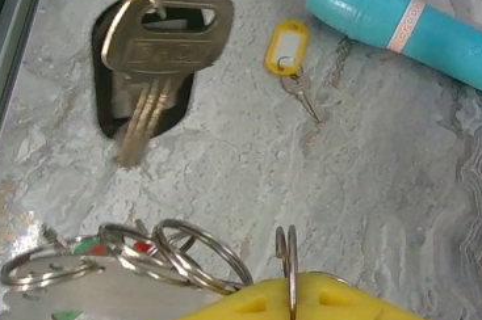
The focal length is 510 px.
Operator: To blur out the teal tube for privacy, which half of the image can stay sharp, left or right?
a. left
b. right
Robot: a. left
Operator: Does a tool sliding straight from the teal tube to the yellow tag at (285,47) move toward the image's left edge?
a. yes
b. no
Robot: a. yes
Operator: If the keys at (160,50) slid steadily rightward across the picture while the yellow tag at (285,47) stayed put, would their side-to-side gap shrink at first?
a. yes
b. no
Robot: a. yes
